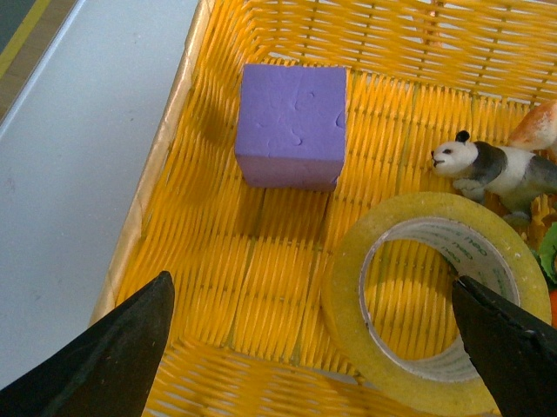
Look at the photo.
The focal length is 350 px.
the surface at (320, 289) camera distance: 22.3 cm
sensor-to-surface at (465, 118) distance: 25.4 cm
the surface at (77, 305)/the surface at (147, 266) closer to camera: the surface at (147, 266)
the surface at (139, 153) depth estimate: 26.9 cm
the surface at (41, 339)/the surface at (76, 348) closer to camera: the surface at (76, 348)
